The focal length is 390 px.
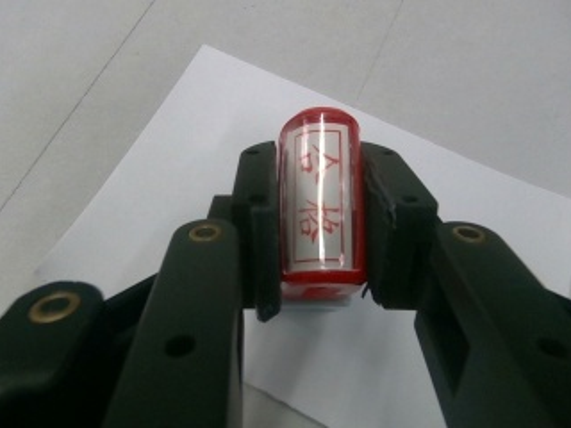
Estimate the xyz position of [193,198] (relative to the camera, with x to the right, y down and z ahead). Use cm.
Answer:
(-3.0, -0.5, 12.8)

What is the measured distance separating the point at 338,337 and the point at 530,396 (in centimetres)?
7.4

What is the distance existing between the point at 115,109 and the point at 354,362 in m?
0.118

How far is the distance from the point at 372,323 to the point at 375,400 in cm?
2.2

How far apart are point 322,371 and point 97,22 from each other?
15.1 cm

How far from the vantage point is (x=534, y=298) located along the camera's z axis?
61 mm

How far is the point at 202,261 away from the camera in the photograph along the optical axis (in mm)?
71

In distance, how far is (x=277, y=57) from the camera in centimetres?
14.9

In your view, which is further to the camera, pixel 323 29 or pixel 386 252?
pixel 323 29

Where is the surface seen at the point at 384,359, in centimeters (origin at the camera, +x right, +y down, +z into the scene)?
(3.0, 4.4, 11.7)

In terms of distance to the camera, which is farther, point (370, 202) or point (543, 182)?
point (543, 182)

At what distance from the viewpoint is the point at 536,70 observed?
0.156 meters

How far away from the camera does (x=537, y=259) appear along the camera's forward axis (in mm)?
131

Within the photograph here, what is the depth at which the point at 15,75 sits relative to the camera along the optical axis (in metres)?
0.140

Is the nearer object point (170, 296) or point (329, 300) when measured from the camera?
point (170, 296)

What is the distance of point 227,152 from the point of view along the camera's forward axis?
0.441 feet

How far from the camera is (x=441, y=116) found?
14.6 centimetres

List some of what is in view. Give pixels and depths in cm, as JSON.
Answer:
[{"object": "red stamp", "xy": [318, 202], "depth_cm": 9.9}]
